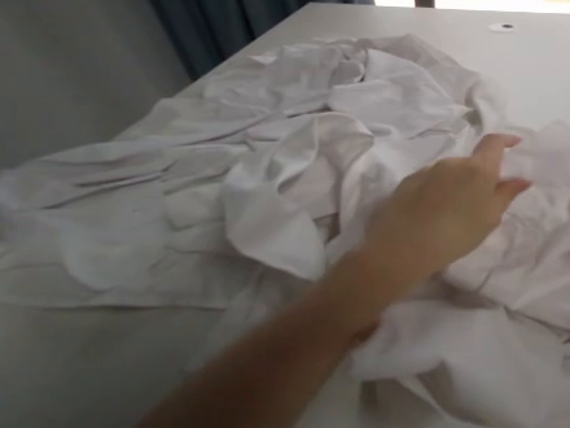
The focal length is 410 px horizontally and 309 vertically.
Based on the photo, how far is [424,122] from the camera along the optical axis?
0.47 meters

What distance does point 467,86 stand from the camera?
0.54 m

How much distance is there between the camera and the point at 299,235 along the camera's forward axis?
360mm

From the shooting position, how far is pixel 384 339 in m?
0.24

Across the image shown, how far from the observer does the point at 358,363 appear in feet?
0.75

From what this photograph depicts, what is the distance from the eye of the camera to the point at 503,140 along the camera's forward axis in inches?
9.45

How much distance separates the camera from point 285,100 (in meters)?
0.60

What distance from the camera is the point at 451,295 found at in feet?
0.96

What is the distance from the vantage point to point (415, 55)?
1.906ft
